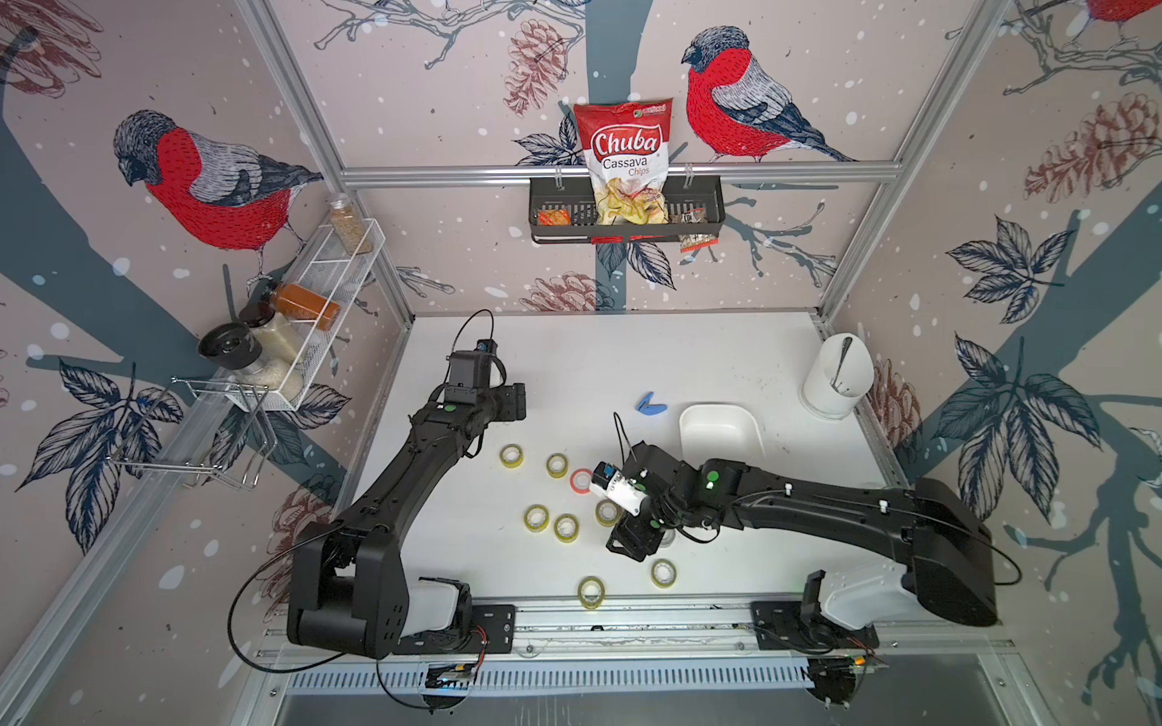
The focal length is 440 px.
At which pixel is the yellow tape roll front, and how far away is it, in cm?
(663, 570), 80.1 cm
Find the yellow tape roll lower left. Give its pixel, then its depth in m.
(537, 518), 0.864 m
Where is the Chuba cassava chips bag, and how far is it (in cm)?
(625, 144), 81.7 cm
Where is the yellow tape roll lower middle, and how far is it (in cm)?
(566, 527), 85.3 cm
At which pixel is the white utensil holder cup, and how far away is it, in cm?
(838, 377), 97.6 cm
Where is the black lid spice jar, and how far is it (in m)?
(232, 345), 0.590 m
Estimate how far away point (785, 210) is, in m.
1.070
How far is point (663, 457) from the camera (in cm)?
61.5
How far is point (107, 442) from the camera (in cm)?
52.6
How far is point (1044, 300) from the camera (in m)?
0.666
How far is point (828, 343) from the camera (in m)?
0.931
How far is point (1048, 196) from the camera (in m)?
0.652
